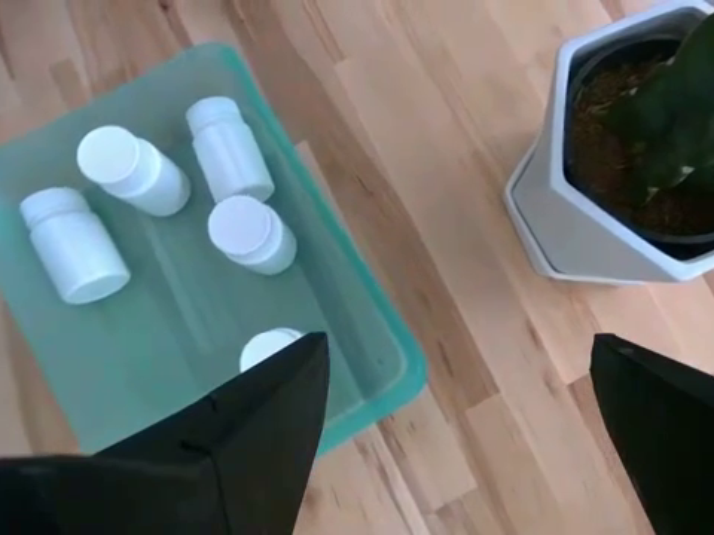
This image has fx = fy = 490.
[request] Along the approach direction, how far must the gripper still advance to reach the white bottle at <124, 164>, in cm? Roughly is fine. Spell it out.
[reply] Nineteen centimetres.
[request] Work out where to send the fingers, relative to themselves, to reach the teal-green basket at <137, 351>. Measure in cm. Roughly is fine. Spell it out.
[reply] Twenty-one centimetres left, twelve centimetres down and twenty centimetres forward.
[request] You're trying to reach the white hexagonal pot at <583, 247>. Move left or right?
[reply] Right.
